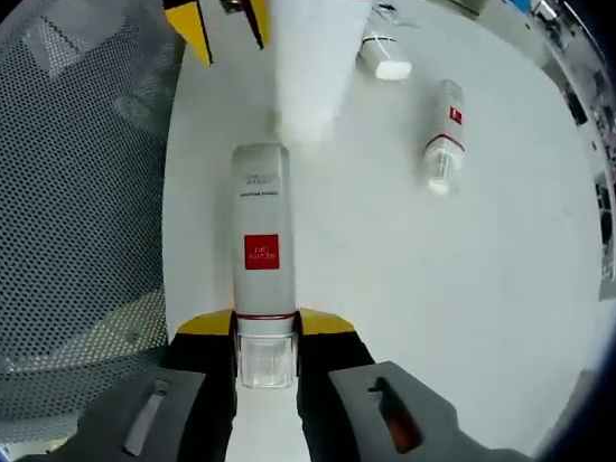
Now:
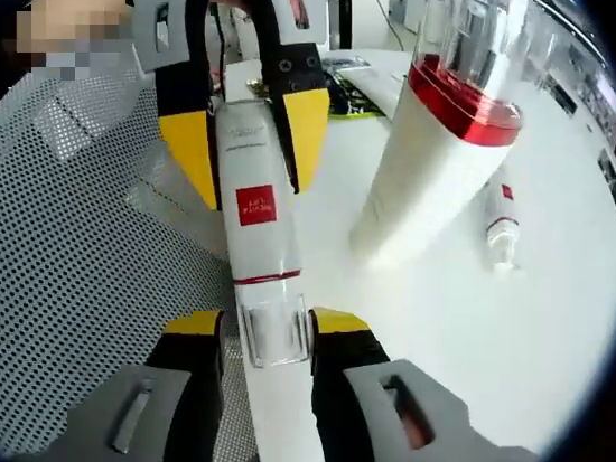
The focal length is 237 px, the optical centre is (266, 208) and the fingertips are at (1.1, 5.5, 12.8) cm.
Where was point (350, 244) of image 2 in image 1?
[269, 124]
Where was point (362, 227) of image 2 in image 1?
[275, 104]
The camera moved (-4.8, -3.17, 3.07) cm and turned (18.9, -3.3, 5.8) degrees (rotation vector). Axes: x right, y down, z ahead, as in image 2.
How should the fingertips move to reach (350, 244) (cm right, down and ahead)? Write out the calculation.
In image 1: (269, 124)
Lens distortion: small
Corrected for the turn = (269, 124) rotated by (-18.9, 3.3, -5.8) degrees = (278, 205)
Disparity in x = 278 - 350 = -72 px
Pixels from centre = 278 - 266 = 12 px
Depth = (focal length × move right - pixels from centre × move ahead) / disparity = (237 × (-4.8) - 12 × 3.07) / (-72) = (-1137.6 - 36.84) / (-72) = -1174.44 / (-72) = 16.3 cm
Right of the camera ≈ 6.1 cm
Down from the camera ≈ 2.6 cm
From the fingertips = (right, down, depth) - fingertips = (6.1, 2.6, 16.3) - (1.1, 5.5, 12.8) = (5.0, -2.9, 3.5) cm
Between the fingers? no
